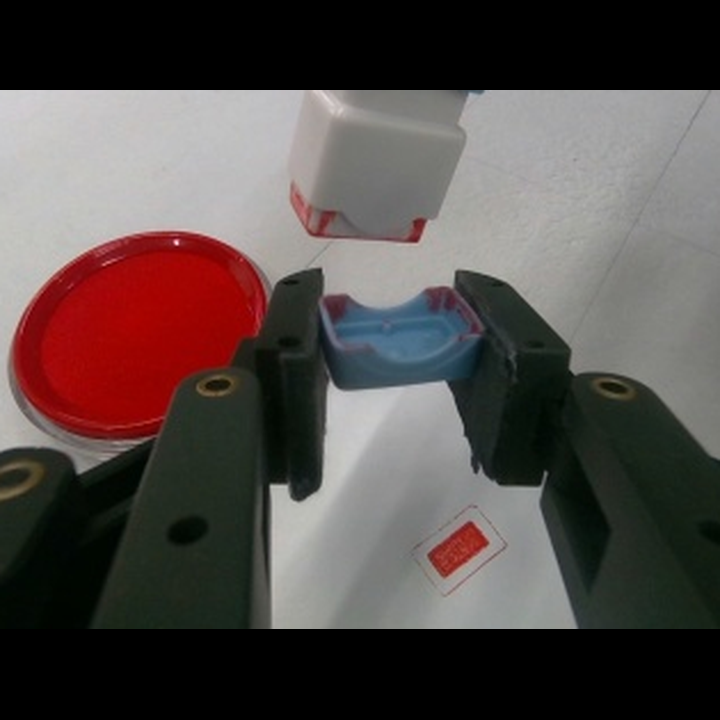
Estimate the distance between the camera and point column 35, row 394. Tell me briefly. Around 5 in.
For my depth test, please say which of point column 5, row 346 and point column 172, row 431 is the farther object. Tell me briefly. point column 5, row 346
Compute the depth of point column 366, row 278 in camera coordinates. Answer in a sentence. I'd say 7 in.
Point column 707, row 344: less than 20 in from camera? Yep
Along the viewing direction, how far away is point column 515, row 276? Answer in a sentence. It's roughly 7 in from the lens.
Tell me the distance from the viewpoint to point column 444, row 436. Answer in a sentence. The camera is 6 in from point column 444, row 436.
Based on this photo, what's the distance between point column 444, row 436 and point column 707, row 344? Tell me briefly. Close to 4 in.
